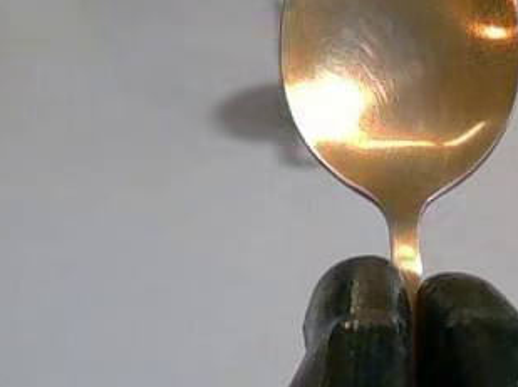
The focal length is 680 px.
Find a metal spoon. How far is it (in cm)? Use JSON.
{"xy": [401, 10], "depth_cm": 11.8}
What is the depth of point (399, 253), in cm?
11.5
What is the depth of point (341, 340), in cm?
7.0
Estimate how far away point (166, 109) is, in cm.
39.5
